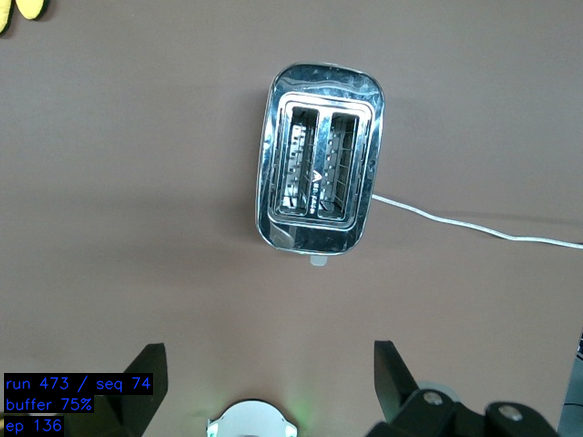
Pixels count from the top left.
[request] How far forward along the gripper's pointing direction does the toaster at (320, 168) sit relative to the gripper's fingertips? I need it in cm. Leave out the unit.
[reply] 31.3
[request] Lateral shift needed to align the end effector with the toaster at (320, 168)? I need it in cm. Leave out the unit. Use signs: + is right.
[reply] +5.0
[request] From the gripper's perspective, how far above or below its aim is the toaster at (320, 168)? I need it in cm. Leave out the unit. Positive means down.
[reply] -9.2
